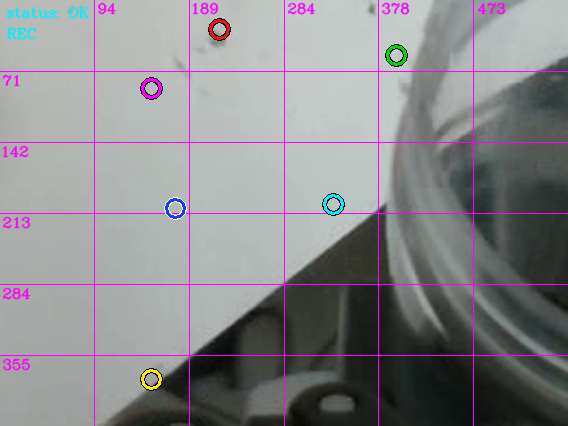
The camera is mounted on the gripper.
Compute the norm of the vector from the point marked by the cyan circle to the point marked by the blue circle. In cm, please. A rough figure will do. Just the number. 10
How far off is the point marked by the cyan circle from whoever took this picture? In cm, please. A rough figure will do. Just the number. 53
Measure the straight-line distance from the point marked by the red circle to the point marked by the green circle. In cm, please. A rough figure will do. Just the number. 12
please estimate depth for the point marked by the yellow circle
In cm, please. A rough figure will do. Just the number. 46
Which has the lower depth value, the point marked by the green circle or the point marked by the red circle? point marked by the red circle
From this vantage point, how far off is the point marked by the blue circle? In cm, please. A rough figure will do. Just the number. 46
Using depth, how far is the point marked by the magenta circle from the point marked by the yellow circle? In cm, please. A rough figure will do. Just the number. 10
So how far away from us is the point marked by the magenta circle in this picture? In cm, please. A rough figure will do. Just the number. 44
